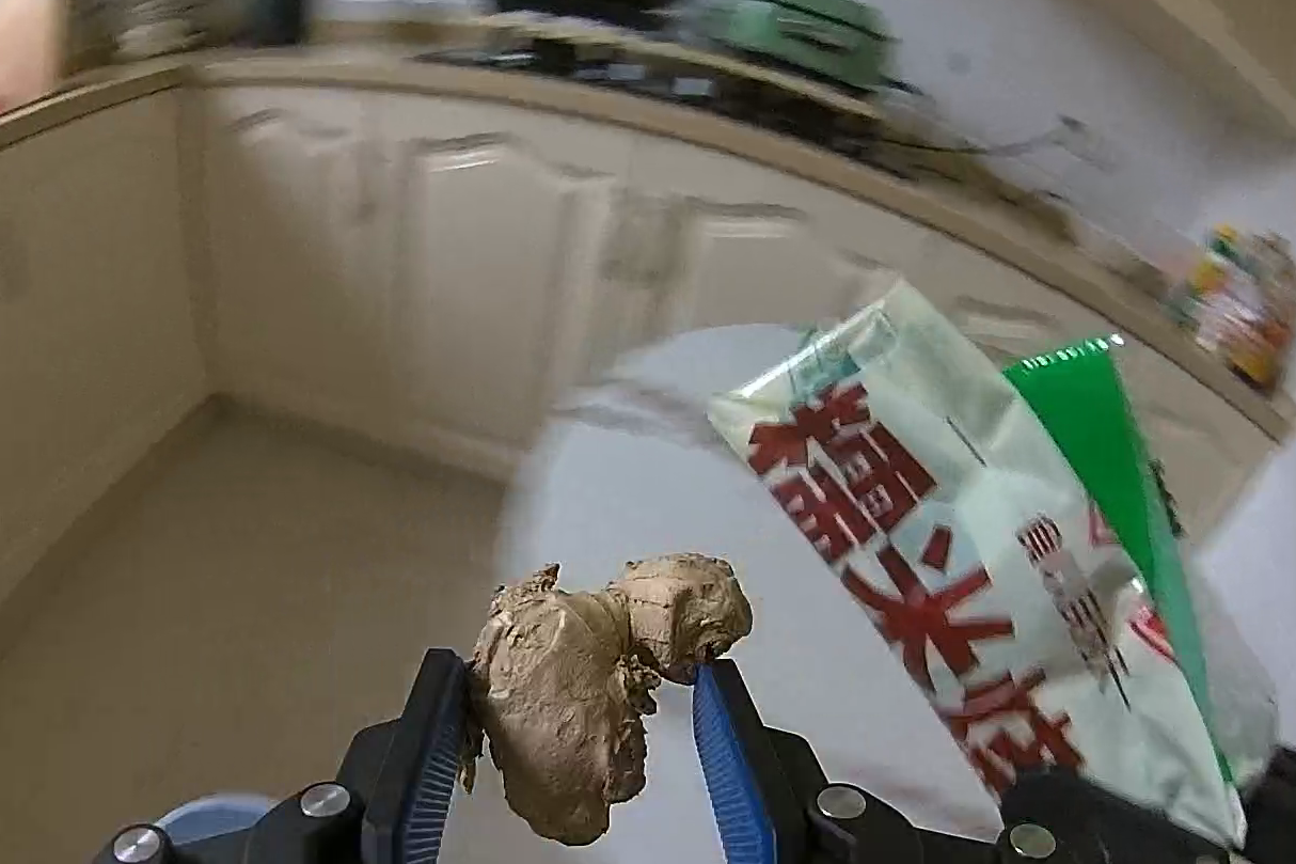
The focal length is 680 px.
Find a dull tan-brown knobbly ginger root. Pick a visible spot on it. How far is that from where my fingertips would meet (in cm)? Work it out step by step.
Where the fingertips would meet: at (579, 685), depth ≈ 13.1 cm
Dull tan-brown knobbly ginger root: at (575, 719), depth ≈ 10.8 cm
Forward = object depth - fingertip depth = 10.8 - 13.1 = -2.3 cm
Right of the fingertips ≈ 0.0 cm
Down from the fingertips ≈ 0.0 cm
Total distance = sqrt(forward^2 + right^2 + down^2) = sqrt((-2.3)^2 + 0.0^2 + 0.0^2) = 2.3 cm
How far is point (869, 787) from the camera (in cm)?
20.2
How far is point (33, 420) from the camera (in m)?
0.791
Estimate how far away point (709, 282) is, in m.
0.845
